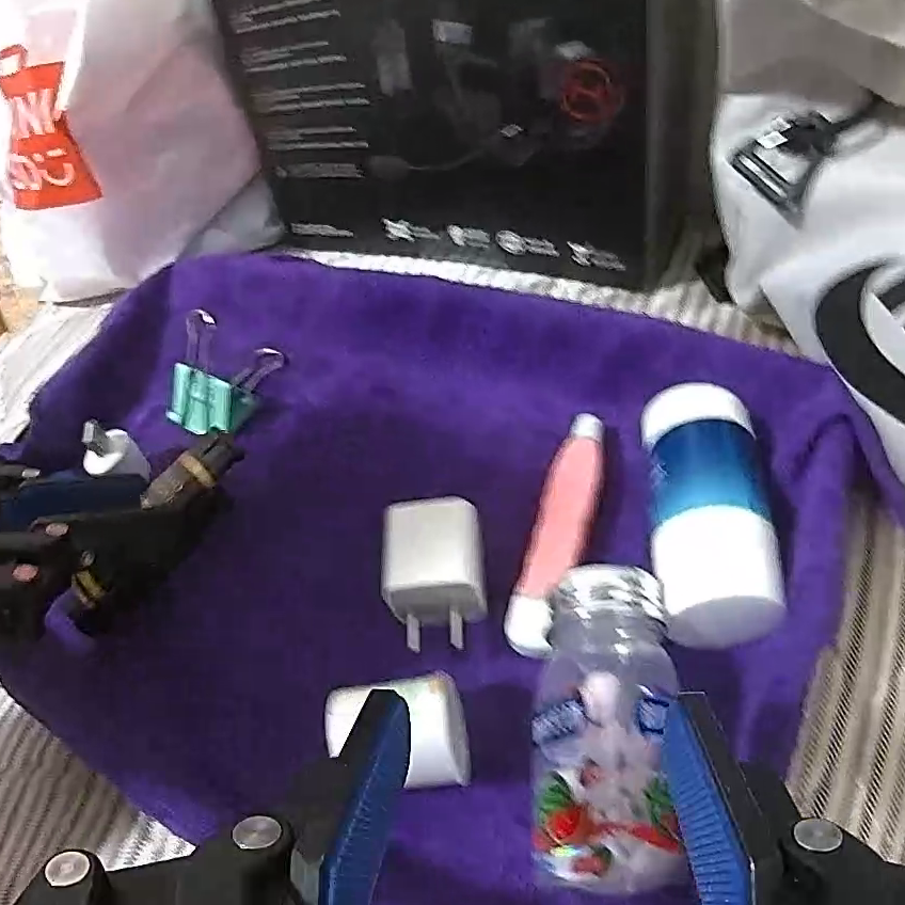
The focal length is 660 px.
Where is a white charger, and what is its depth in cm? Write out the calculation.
Location: (431, 562)
Edges: (426, 499), (436, 626)
Apparent span = √((436 − 426)² + (626 − 499)²) = 127 px
Actual span ≈ 3.8 cm
Distance = focal length × actual span ÷ apparent span = 660 × 3.8 ÷ 127 = 19.7 cm
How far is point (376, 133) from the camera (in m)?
0.256
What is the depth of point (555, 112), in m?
0.223
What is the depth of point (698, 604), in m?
0.163
